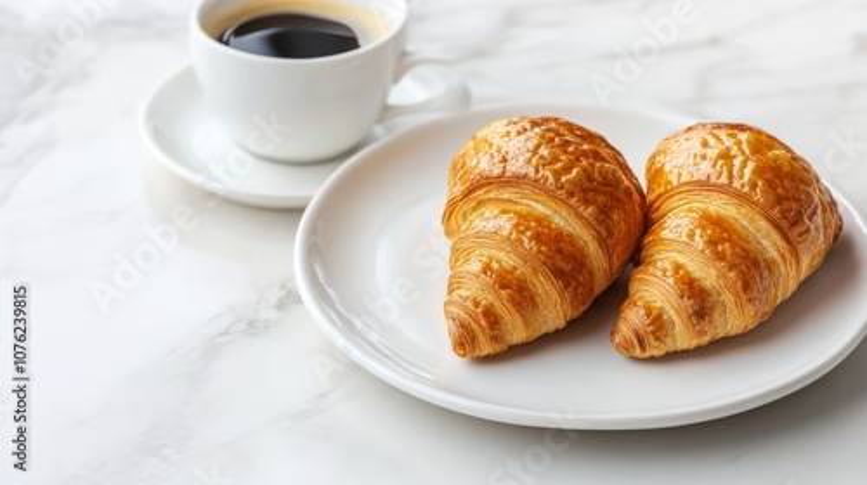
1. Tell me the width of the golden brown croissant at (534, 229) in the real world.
8.7cm
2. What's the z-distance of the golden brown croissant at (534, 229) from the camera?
87.9cm
